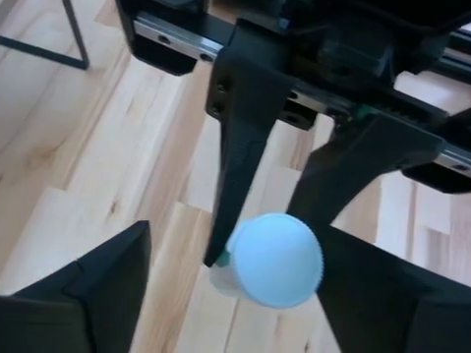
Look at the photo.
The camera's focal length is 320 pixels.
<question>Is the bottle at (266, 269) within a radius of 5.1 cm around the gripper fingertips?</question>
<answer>yes</answer>
